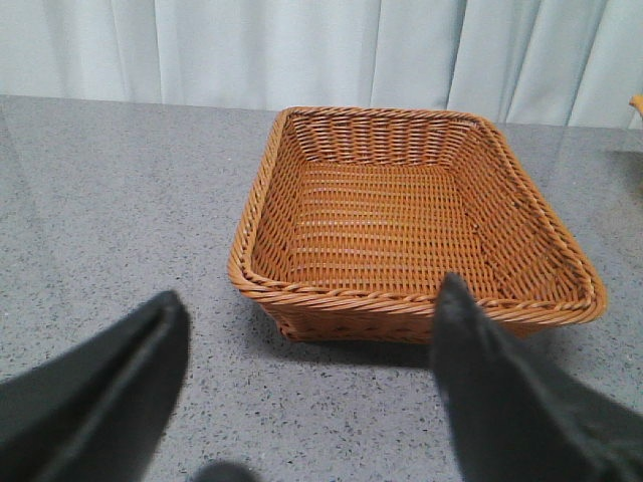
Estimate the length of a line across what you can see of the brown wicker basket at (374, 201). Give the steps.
Actual size: about 24.4 cm
Edges: (240, 222), (564, 228)
Size in the image = sqrt((564 - 240)^2 + (228 - 222)^2) = 324 px
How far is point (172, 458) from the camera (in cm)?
27.6
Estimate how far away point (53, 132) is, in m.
0.66
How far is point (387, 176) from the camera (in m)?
0.56
